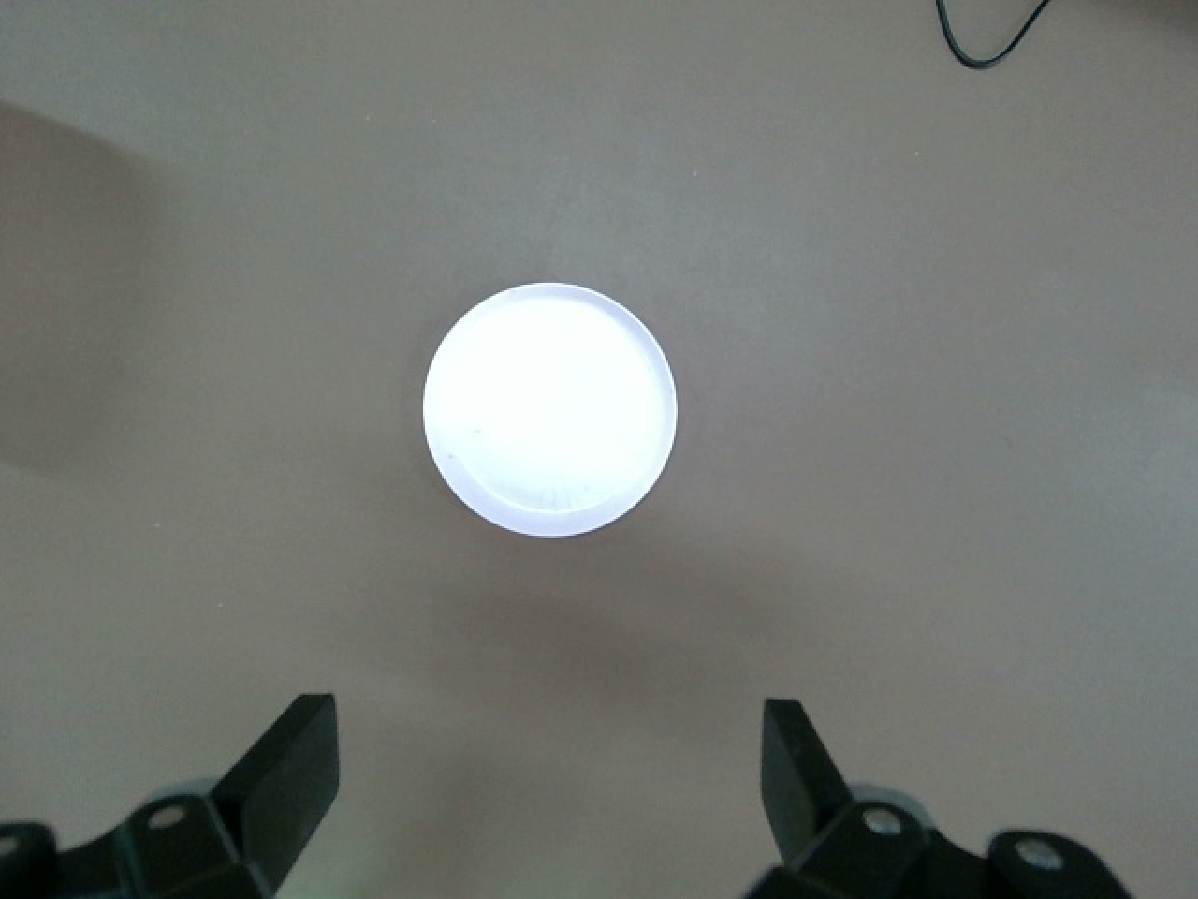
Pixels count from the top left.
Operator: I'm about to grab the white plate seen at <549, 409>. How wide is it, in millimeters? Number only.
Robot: 190
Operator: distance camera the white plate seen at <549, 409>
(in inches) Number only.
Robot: 21
